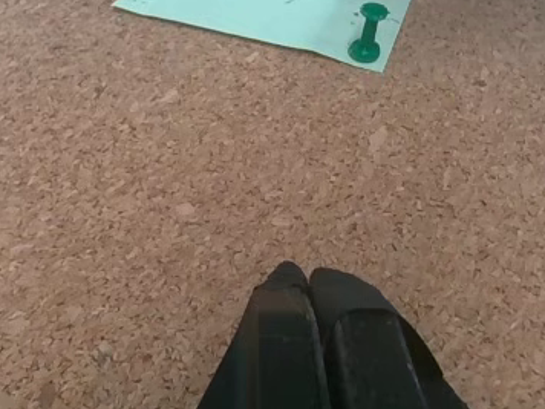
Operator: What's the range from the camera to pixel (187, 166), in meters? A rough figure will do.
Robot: 0.13 m
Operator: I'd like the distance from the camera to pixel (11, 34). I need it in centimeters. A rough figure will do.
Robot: 16 cm
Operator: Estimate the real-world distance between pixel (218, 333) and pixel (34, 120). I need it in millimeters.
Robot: 70 mm
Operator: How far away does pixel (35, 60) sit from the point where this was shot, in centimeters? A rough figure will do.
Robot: 15 cm
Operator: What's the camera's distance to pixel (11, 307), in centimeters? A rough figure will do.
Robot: 10 cm
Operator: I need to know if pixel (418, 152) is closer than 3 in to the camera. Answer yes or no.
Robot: no
